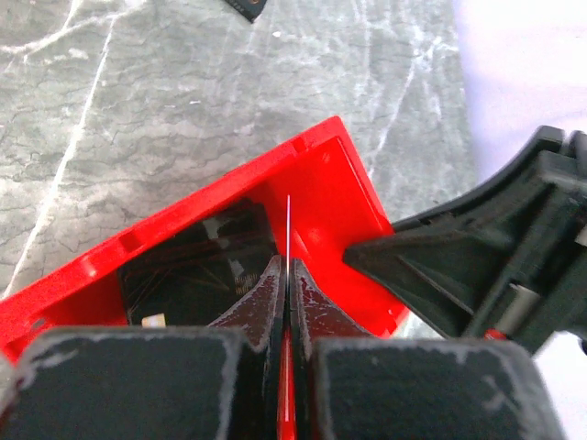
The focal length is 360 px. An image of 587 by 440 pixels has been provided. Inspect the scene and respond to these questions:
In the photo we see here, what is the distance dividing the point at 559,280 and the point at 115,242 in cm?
16.9

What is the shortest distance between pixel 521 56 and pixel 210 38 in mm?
370

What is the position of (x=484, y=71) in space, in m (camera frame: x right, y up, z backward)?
(0.242, 0.190, -0.448)

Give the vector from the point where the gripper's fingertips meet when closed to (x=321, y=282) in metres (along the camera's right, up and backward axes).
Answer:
(0.018, -0.022, -0.092)

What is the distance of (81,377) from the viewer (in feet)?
0.102

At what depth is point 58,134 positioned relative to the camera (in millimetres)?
186

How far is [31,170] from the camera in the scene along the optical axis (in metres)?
0.178

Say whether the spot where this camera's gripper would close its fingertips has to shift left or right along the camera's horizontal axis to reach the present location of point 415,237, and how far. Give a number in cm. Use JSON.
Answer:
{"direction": "right", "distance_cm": 6.1}

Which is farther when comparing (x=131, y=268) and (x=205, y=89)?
(x=205, y=89)

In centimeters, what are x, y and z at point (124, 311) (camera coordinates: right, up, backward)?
(-8.8, -4.6, -18.7)

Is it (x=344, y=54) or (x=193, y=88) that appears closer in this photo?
(x=193, y=88)

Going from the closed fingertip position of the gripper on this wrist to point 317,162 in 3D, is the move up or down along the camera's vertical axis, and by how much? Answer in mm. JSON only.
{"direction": "up", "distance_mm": 53}

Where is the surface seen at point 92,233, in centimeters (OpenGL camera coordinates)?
(-10.7, -0.6, -19.0)

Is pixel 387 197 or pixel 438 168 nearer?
pixel 387 197

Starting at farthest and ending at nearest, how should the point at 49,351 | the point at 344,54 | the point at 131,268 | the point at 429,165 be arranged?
the point at 429,165
the point at 344,54
the point at 131,268
the point at 49,351

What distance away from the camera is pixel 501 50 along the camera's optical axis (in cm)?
43.0

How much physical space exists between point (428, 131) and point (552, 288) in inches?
10.46

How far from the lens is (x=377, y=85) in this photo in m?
0.336

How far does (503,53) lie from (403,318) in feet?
1.286

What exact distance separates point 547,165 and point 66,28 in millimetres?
241

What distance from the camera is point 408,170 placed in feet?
1.144

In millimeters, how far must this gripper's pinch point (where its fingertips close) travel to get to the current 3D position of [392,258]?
71

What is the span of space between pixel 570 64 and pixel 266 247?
1.283 ft

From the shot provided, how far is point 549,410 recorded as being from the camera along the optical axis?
0.030 meters

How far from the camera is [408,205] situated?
343 millimetres

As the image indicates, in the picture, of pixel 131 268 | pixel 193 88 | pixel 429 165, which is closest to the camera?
pixel 131 268

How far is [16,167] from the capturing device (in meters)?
0.175
